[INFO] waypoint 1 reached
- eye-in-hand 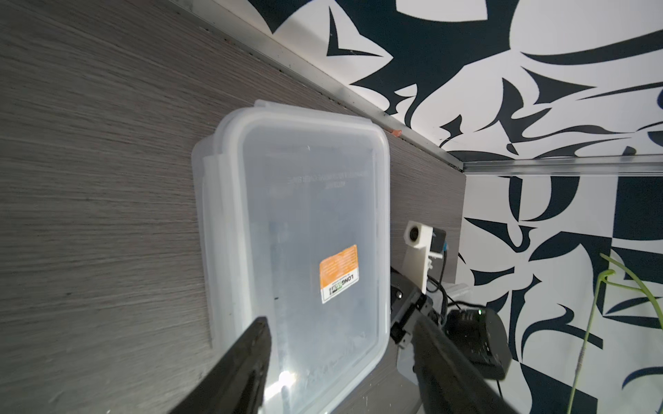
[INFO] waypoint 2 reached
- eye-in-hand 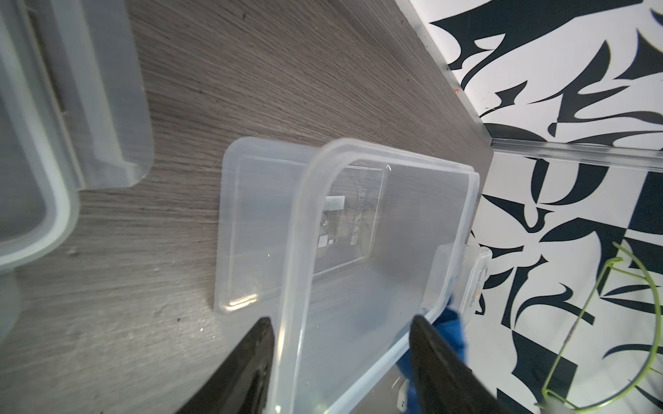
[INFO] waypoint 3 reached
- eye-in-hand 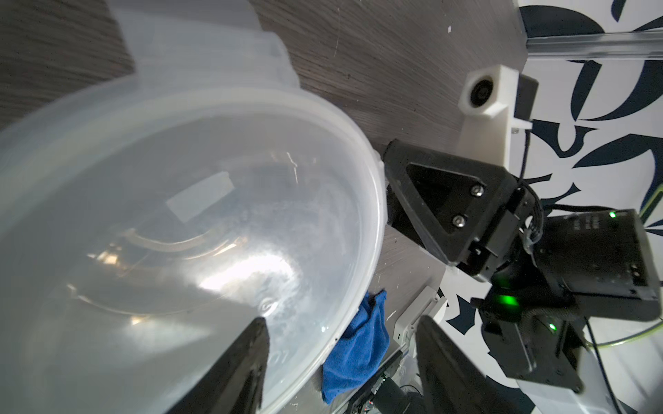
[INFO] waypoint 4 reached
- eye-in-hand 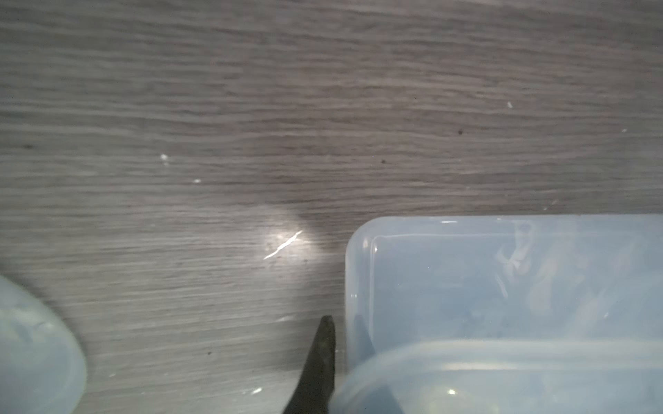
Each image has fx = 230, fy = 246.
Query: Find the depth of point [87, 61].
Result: Looks like 2.7 inches.
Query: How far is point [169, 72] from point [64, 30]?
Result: Somewhere around 1.0 inches.
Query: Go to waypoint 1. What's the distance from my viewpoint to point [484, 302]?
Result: Estimated at 26.0 inches.
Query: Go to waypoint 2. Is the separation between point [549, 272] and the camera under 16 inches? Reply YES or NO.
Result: NO.
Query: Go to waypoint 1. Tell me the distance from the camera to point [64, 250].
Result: I'd estimate 6.0 inches.
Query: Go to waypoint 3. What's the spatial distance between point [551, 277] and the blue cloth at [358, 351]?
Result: Somewhere around 9.4 inches.
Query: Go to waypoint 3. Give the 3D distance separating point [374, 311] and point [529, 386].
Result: Roughly 7.1 inches in a straight line.
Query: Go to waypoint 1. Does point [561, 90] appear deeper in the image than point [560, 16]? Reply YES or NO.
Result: YES.
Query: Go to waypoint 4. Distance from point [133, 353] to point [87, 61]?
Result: About 5.1 inches, straight-line.
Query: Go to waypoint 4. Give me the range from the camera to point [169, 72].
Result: Roughly 2.9 inches.
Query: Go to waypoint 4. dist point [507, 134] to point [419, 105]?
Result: About 1.7 inches.
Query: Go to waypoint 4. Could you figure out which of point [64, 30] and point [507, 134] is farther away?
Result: Looks like point [507, 134].
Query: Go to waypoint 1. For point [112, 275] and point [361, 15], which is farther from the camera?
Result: That's point [361, 15].
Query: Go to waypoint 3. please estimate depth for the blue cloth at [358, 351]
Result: Around 12.3 inches.
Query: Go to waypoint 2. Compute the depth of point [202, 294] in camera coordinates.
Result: It's roughly 6.2 inches from the lens.
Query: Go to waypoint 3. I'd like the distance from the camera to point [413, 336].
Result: Maybe 18.7 inches.
